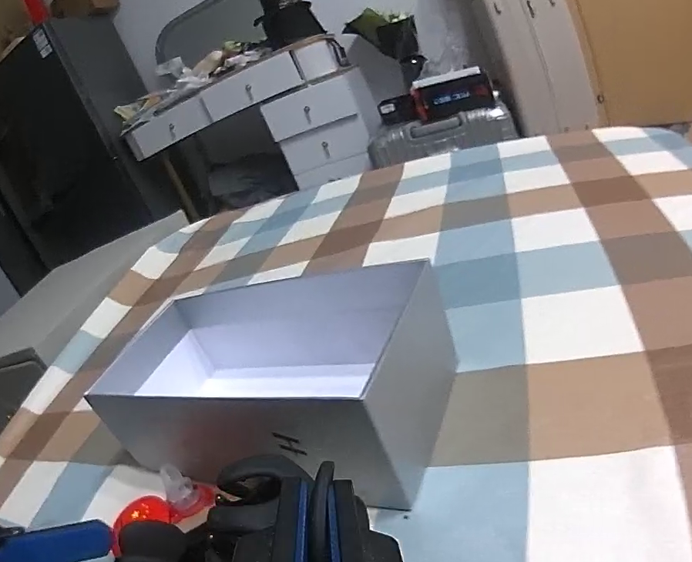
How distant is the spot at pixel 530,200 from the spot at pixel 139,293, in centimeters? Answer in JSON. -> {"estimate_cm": 47.6}
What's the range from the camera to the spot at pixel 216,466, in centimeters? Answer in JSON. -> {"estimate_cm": 21.8}
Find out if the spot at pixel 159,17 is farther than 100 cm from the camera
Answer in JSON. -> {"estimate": true}
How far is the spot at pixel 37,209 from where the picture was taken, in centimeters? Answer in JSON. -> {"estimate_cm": 216.0}
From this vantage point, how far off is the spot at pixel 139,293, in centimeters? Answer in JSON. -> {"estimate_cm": 58.0}
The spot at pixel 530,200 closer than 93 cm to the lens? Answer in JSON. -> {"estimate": true}
